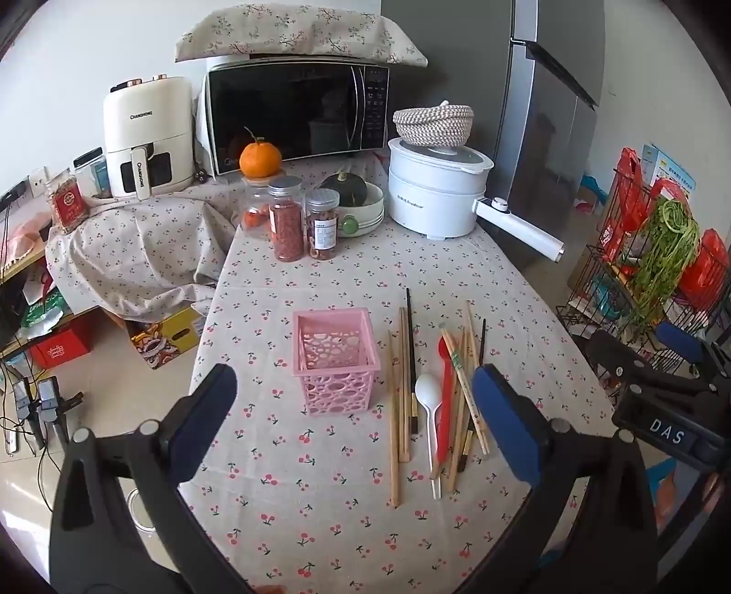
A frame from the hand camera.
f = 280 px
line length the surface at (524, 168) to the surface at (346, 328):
649 mm.
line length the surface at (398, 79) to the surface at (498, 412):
1007 mm.
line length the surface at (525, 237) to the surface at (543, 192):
467 mm.
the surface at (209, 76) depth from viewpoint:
383 mm.
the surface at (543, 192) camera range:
739 mm.
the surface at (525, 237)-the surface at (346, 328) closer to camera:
The surface at (346, 328).
